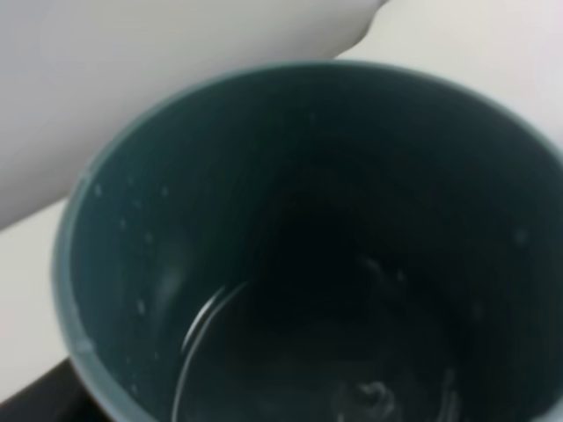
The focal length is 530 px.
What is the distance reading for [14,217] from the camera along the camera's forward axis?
22.6 centimetres

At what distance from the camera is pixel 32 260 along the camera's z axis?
0.533 feet

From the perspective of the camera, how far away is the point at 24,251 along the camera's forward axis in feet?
0.542

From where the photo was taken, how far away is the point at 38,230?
172mm

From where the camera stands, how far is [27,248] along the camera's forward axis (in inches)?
6.52
